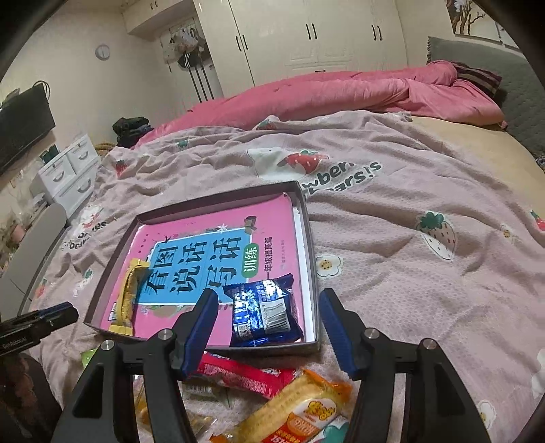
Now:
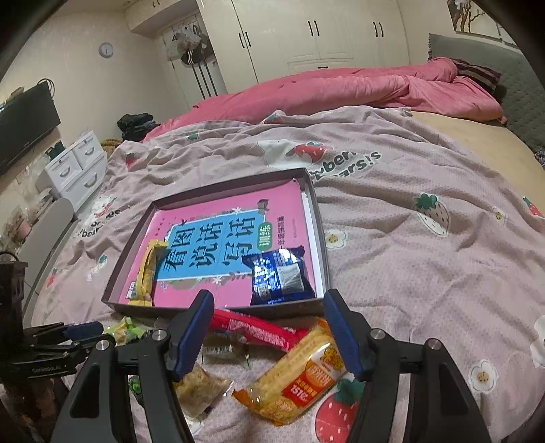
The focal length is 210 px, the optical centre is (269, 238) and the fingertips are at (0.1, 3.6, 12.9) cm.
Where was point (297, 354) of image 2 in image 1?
[278, 404]
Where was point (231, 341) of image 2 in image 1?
[210, 383]
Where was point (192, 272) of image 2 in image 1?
[173, 297]
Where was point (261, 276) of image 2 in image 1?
[242, 313]
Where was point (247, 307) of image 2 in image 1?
[226, 349]
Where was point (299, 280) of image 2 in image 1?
[285, 319]
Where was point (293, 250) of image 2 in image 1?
[279, 282]
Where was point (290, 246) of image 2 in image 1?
[277, 274]
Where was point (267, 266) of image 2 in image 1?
[249, 302]
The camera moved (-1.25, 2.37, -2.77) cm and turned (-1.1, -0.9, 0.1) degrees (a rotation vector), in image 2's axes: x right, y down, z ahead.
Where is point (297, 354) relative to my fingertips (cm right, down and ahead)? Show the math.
In image 1: (278, 404)
Lens distortion: too large to triangulate
Depth ≈ 14.0 cm
Right of the camera ≈ 2.1 cm
Down from the camera ≈ 8.7 cm
From the fingertips = (right, down, depth) − fingertips = (2.1, 8.7, 14.0) − (0.1, 3.6, 12.9) = (2.0, 5.1, 1.1) cm
If I closed now, would that point be between the fingertips? no
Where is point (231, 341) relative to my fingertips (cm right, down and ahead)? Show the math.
In image 1: (210, 383)
Lens distortion: too large to triangulate
Depth ≈ 16.7 cm
Right of the camera ≈ -3.4 cm
Down from the camera ≈ 9.1 cm
From the fingertips = (right, down, depth) − fingertips = (-3.4, 9.1, 16.7) − (0.1, 3.6, 12.9) = (-3.5, 5.5, 3.8) cm
If I closed now, would that point be between the fingertips? no
